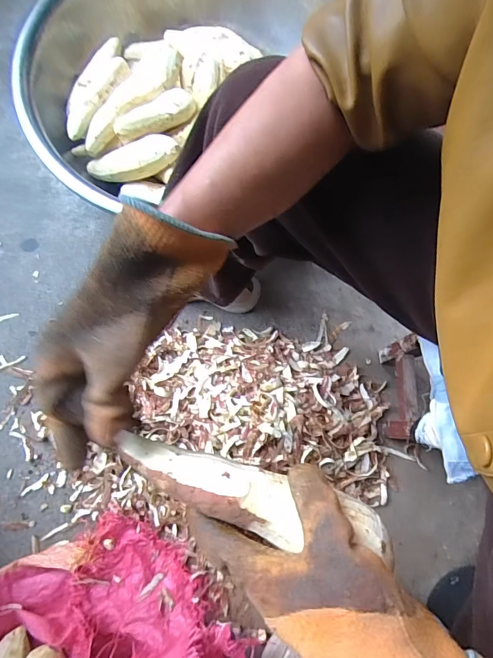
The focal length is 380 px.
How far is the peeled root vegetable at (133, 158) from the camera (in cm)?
73.8
